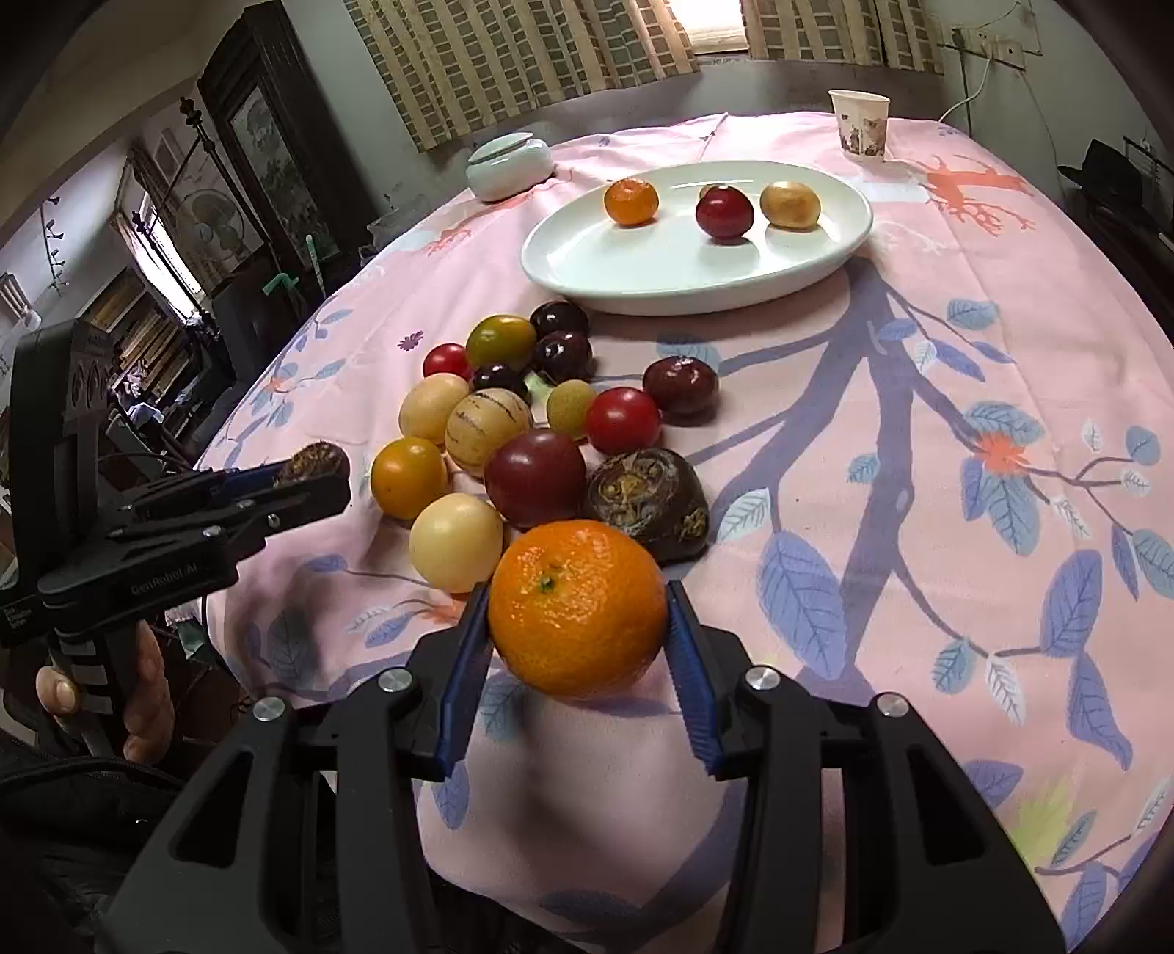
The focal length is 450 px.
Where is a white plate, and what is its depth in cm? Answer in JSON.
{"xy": [662, 266], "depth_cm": 27.8}
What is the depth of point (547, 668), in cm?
9.3
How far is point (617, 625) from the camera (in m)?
0.093
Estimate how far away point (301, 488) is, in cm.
15.9
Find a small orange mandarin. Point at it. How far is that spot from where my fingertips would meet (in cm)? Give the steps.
Where the fingertips would meet: pixel (585, 604), depth: about 12.9 cm
Small orange mandarin: pixel (577, 594), depth: about 9.5 cm
Forward = object depth - fingertip depth = 9.5 - 12.9 = -3.4 cm
Right of the fingertips: about -0.2 cm
Down from the fingertips: about -1.2 cm
Straight-line distance = sqrt(forward^2 + right^2 + down^2) = sqrt((-3.4)^2 + (-0.2)^2 + (-1.2)^2) = 3.6 cm
